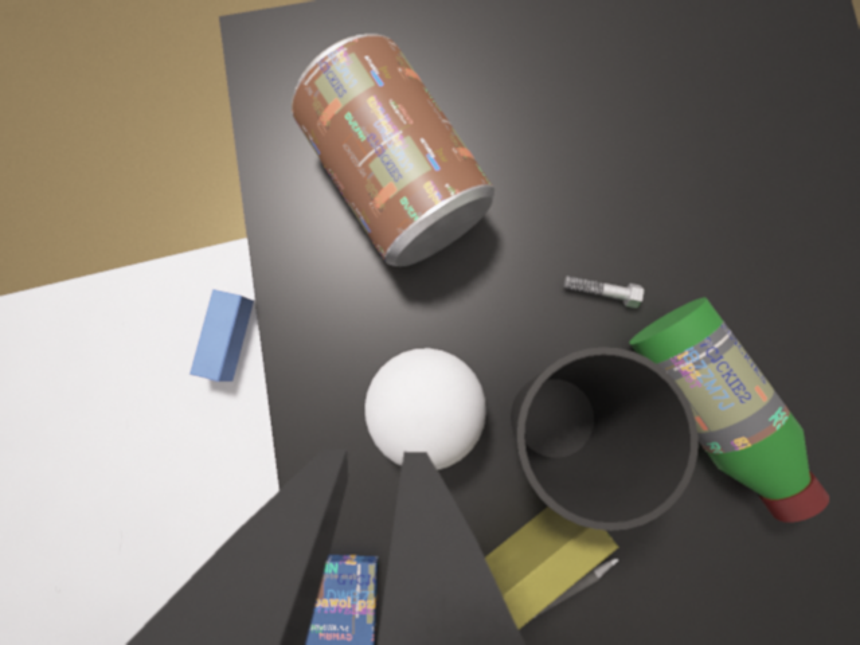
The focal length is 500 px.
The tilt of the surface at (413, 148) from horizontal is 7°.
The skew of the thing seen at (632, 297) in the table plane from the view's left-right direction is 12°.
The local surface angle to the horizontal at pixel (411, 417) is 10°.
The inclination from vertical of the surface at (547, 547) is 0°.
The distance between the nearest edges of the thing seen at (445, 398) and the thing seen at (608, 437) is 0.6 in.
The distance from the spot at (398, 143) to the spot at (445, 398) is 5.2 in.
